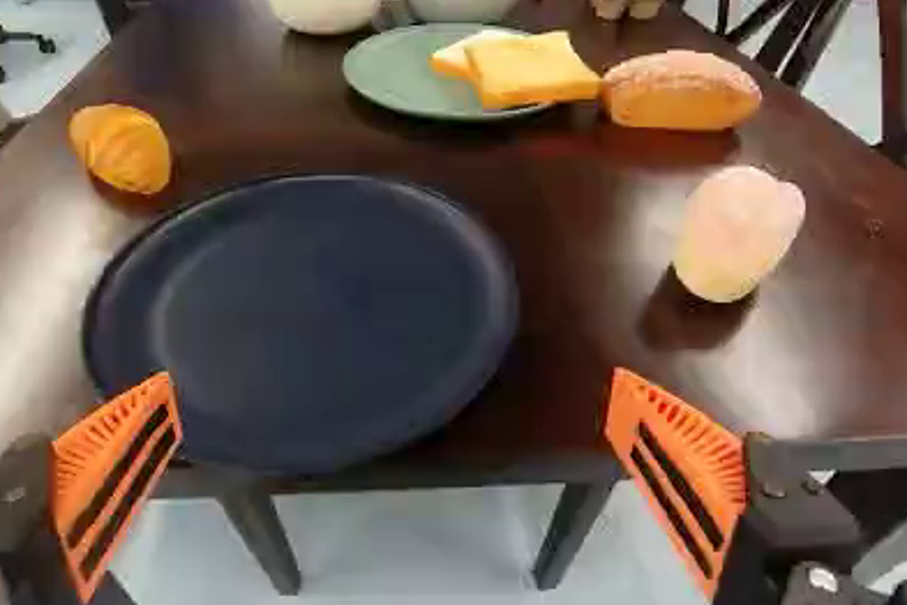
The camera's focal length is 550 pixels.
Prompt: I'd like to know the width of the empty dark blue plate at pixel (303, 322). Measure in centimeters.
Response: 24 centimeters

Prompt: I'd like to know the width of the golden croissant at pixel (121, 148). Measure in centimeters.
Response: 7 centimeters

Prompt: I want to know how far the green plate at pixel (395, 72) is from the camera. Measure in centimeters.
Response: 61 centimeters

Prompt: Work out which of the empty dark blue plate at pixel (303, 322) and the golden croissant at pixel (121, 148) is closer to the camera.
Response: the empty dark blue plate

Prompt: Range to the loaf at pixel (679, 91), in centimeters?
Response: 49 centimeters

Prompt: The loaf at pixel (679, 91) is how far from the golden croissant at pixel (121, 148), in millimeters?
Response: 473 millimeters

